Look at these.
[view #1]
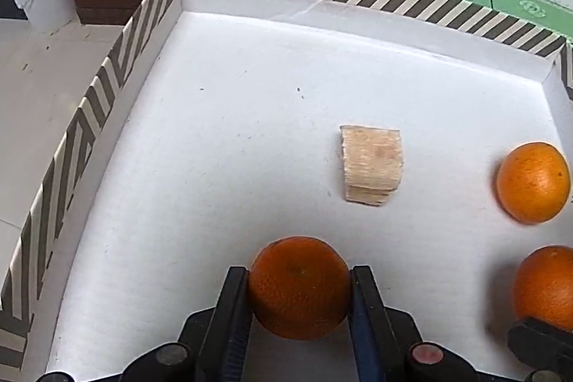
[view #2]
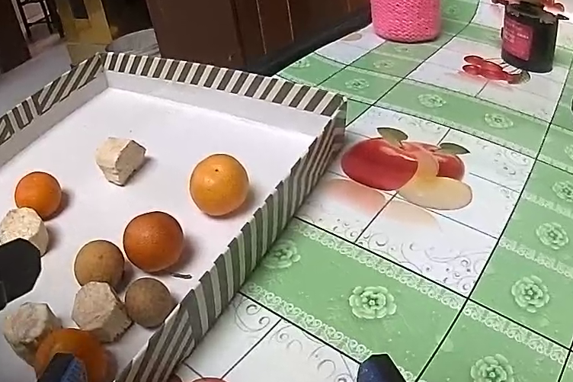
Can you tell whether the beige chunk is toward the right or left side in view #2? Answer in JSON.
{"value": "left"}

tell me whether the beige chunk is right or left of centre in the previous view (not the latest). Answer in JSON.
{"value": "right"}

